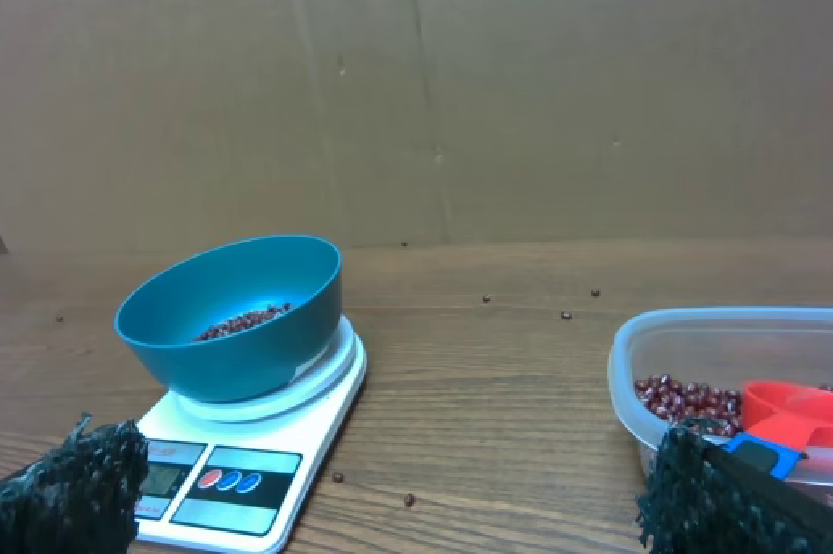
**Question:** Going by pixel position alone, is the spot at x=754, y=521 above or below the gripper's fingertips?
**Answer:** below

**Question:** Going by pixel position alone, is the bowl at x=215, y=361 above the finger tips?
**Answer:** yes

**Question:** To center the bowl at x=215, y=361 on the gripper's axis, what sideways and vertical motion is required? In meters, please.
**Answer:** left by 0.119 metres; down by 0.122 metres

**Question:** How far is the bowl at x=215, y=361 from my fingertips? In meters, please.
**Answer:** about 0.262 metres

